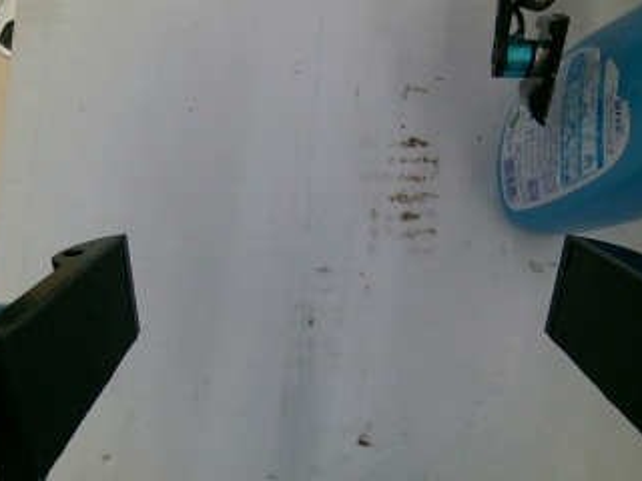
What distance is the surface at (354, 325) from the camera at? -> about 261mm
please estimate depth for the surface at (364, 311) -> about 262mm
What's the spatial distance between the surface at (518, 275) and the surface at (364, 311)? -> about 94mm
